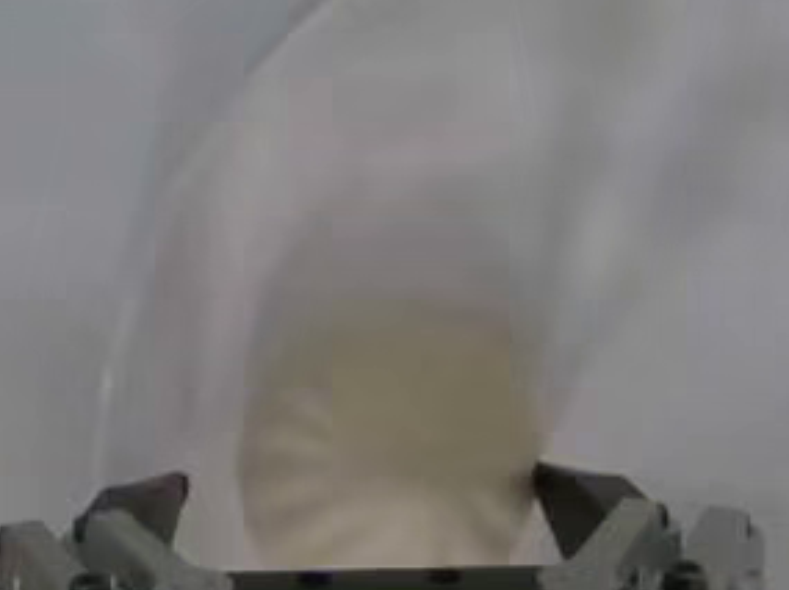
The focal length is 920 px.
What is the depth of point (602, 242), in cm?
25.1
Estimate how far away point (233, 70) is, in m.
0.26
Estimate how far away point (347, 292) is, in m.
0.25
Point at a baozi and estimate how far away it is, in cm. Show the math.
Pixel: (383, 433)
Edge pixels: (242, 440), (538, 440)
Size in the image = 538 - 242 = 296 px
True size ~ 8.1 cm
Distance = focal length * true size / size in the image = 920 * 8.1 / 296 = 25.2 cm
